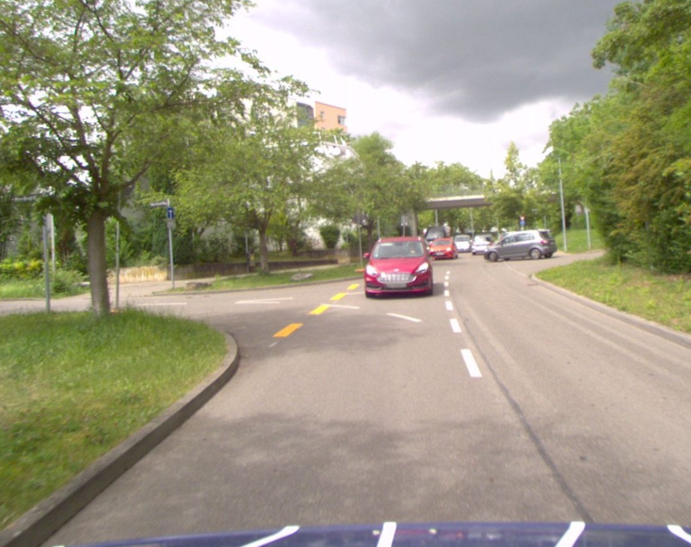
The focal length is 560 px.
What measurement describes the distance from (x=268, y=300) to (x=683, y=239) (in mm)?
11057

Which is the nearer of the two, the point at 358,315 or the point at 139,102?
the point at 139,102

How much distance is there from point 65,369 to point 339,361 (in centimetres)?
348

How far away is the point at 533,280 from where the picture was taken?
56.9 ft

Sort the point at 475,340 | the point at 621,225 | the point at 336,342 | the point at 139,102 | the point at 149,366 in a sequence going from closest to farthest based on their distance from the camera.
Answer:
1. the point at 139,102
2. the point at 149,366
3. the point at 475,340
4. the point at 336,342
5. the point at 621,225

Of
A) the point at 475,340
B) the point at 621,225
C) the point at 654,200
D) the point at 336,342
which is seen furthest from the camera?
the point at 621,225

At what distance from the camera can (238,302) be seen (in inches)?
666

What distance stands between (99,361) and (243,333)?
3627mm

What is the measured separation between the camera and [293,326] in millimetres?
11438

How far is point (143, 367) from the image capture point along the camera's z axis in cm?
665

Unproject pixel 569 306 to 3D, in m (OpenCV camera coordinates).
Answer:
(4.88, 0.71, 11.68)

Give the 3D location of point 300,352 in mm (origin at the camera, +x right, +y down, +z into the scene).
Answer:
(-648, 1201, 8719)

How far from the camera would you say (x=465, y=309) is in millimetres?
12439

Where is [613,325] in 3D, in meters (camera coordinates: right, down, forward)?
(4.58, 0.88, 9.14)

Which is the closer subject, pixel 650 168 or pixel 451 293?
pixel 650 168

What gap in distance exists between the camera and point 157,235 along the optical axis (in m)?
28.1

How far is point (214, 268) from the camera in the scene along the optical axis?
2942 cm

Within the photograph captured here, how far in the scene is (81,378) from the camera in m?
7.12

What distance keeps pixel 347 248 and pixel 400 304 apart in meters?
22.7

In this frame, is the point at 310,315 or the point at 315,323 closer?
the point at 315,323

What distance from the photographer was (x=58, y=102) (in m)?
6.56

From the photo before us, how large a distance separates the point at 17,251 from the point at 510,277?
27.0 metres

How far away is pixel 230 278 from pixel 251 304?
30.8 ft
